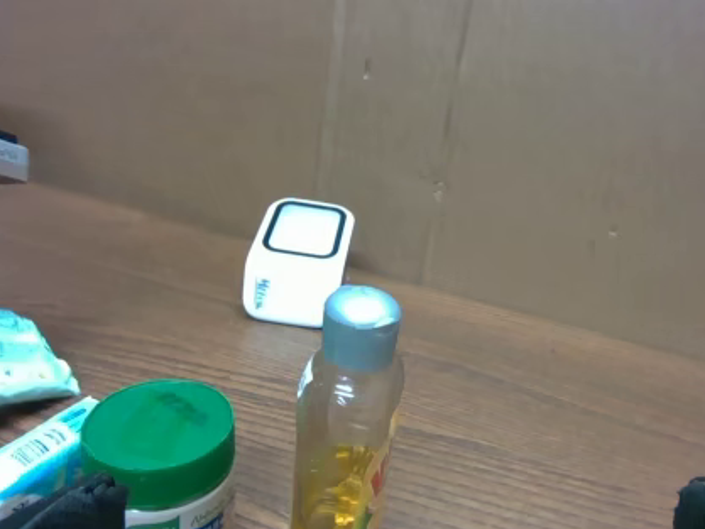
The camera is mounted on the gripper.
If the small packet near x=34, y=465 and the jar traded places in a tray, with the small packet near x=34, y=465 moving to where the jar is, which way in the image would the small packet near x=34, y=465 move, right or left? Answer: right
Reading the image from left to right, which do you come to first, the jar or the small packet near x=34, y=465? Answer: the small packet
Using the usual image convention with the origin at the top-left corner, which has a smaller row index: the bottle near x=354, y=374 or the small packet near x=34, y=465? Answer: the bottle
